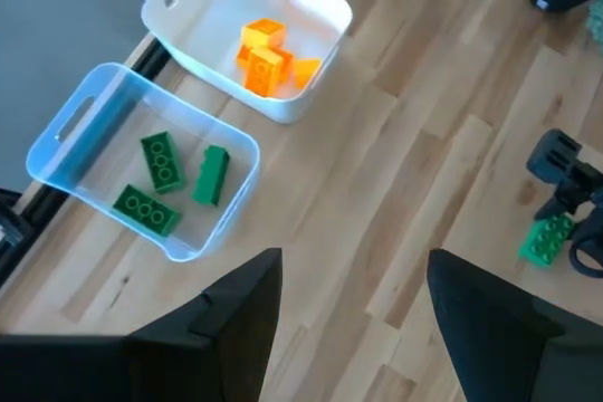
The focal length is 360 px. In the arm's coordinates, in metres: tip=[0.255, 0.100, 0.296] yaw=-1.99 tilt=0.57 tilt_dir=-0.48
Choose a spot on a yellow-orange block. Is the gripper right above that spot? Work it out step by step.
Yellow-orange block: pixel (265, 66)
Where the gripper would land: (328, 280)
Error right in the image ≈ -0.070 m
Error up in the image ≈ 0.229 m
Image right, in the arm's axes = (cos(yaw), sin(yaw)) = (cos(-1.99), sin(-1.99)) = (-0.407, -0.913)
Image up, in the arm's axes = (-sin(yaw), cos(yaw)) = (0.913, -0.407)
Move = error right * image right + error up * image up = -0.070 * (-0.407, -0.913) + 0.229 * (0.913, -0.407) = (0.238, -0.029) m
Target = tip + move = (0.255, 0.100) + (0.238, -0.029) = (0.493, 0.071) m
Distance to move = sqrt(0.238^2 + (-0.029)^2) = 0.240 m
Lined up (within 0.02 m)? 0.240 >= 0.02, so no
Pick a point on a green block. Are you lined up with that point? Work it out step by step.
Green block: pixel (136, 204)
Where the gripper would land: (328, 280)
Error right in the image ≈ -0.210 m
Error up in the image ≈ 0.081 m
Image right, in the arm's axes = (cos(yaw), sin(yaw)) = (cos(-1.99), sin(-1.99)) = (-0.407, -0.913)
Image up, in the arm's axes = (-sin(yaw), cos(yaw)) = (0.913, -0.407)
Move = error right * image right + error up * image up = -0.210 * (-0.407, -0.913) + 0.081 * (0.913, -0.407) = (0.159, 0.159) m
Target = tip + move = (0.255, 0.100) + (0.159, 0.159) = (0.414, 0.259) m
Distance to move = sqrt(0.159^2 + 0.159^2) = 0.225 m
Lined up (within 0.02 m)? 0.225 >= 0.02, so no
